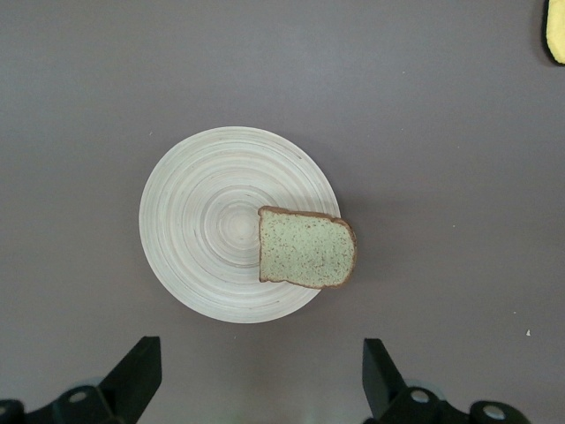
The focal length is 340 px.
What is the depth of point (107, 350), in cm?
61.4
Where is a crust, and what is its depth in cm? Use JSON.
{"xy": [275, 209], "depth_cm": 49.7}
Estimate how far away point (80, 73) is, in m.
0.494
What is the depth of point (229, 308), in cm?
53.9
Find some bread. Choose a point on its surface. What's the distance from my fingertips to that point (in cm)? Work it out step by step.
Where the fingertips would meet: pixel (263, 345), depth: about 16.4 cm
Bread: pixel (309, 247), depth: about 48.4 cm
Forward = object depth - fingertip depth = 48.4 - 16.4 = 32.0 cm
Right of the fingertips: about 4.4 cm
Down from the fingertips: about -1.7 cm
Straight-line distance = sqrt(forward^2 + right^2 + down^2) = sqrt(32.0^2 + 4.4^2 + (-1.7)^2) = 32.3 cm
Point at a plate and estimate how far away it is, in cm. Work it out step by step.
Pixel: (207, 189)
Opposite edges: (210, 316), (261, 129)
Apparent size = sqrt((261 - 210)^2 + (316 - 129)^2) = 194 px
Physical size: about 29.7 cm
Distance from the camera = focal length * physical size / apparent size = 340 * 29.7 / 194 = 52.1 cm
